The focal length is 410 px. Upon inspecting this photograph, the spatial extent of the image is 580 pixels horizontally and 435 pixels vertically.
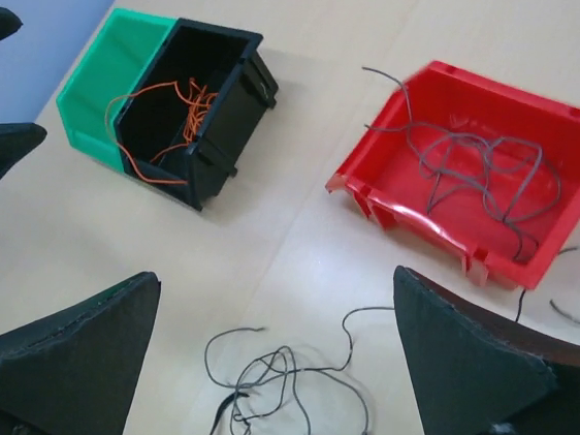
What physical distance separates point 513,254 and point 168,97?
1.237ft

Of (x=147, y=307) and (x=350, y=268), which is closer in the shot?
(x=147, y=307)

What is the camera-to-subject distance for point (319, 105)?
42.9cm

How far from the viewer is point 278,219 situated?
0.40 m

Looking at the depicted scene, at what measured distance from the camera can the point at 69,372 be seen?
0.09 m

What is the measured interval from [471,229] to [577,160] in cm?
8.6

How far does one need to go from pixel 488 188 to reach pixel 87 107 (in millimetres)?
461

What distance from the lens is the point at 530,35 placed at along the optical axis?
364 millimetres

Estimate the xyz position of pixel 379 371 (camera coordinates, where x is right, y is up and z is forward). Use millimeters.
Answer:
(70, -121, 319)

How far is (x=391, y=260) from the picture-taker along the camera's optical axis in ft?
1.13

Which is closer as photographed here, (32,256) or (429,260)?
(429,260)

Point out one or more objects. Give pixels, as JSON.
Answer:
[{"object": "grey cable", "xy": [482, 173]}]

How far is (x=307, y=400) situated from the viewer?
33.2cm

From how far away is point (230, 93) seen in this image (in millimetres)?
384

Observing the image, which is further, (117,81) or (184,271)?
(117,81)

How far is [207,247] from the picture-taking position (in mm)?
424

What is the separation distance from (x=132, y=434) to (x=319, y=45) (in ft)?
1.46

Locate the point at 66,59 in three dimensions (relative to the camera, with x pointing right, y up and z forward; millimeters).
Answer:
(-372, 263, 676)
